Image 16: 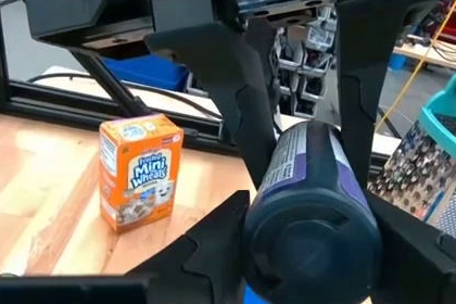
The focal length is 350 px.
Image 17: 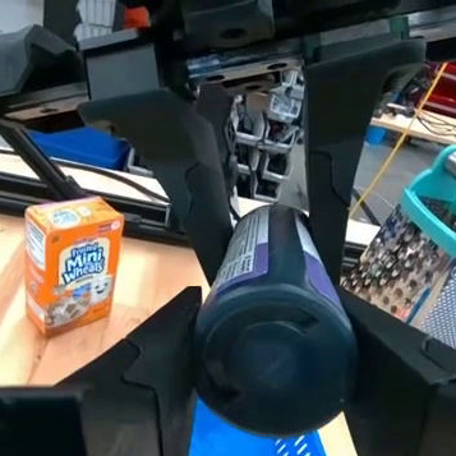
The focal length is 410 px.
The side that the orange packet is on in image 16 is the left.
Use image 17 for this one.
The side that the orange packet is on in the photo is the left.
